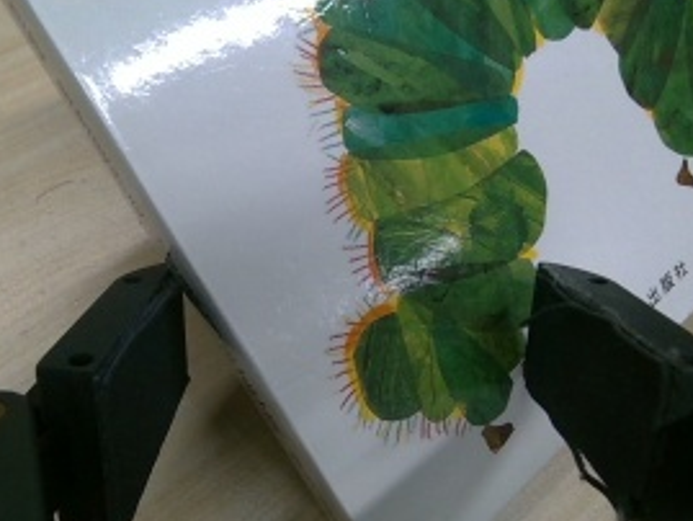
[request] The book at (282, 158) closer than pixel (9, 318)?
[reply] yes
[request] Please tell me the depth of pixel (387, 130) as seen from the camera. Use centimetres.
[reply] 9.9 cm
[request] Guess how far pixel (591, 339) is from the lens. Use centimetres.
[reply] 8.1 cm
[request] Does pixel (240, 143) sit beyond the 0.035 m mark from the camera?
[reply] yes
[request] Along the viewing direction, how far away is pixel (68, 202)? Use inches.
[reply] 5.0 in
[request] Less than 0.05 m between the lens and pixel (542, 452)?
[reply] no
